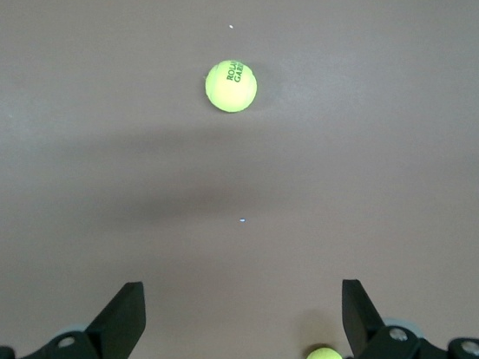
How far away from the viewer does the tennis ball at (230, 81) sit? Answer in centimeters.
Approximately 42.3 centimeters.
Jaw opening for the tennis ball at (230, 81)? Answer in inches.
Approximately 2.6 inches.
